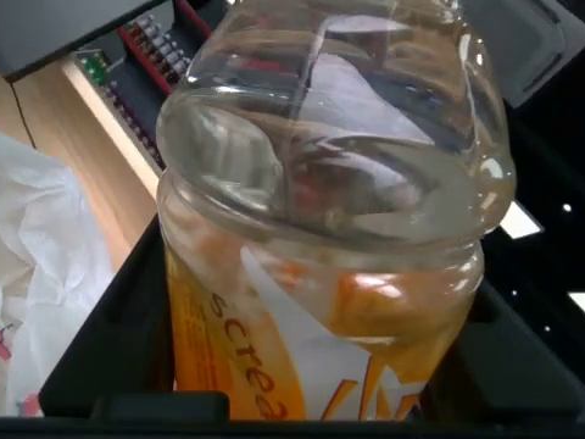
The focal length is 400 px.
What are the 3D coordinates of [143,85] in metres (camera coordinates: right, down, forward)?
(-0.852, -0.763, 2.201)

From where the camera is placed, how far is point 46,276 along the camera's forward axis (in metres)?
0.378

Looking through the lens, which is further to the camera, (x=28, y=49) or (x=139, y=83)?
(x=139, y=83)

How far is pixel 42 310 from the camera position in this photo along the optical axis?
1.168 ft

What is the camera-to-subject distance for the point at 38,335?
33.8 cm

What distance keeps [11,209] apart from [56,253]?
61 millimetres

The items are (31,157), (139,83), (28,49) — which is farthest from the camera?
(139,83)

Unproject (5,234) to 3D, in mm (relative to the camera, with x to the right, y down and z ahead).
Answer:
(-289, 15, 376)

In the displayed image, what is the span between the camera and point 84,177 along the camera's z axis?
59.4 cm

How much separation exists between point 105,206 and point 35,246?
21.2 cm

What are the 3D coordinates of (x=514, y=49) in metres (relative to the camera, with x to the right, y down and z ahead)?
(1.206, -0.928, 2.267)

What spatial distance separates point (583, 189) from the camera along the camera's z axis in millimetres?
2599

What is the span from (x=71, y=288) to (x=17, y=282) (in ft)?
0.160

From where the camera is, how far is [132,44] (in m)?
2.189

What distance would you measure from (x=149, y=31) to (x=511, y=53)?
6.666 ft

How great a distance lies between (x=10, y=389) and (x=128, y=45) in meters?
2.326

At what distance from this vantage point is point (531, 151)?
267.0 cm

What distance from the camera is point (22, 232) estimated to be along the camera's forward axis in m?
0.379

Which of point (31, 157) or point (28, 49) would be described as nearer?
point (31, 157)

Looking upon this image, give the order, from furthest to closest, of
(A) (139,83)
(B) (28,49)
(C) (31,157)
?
(A) (139,83) > (B) (28,49) > (C) (31,157)

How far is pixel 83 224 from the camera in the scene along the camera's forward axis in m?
0.395

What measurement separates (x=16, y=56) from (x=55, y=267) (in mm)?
295
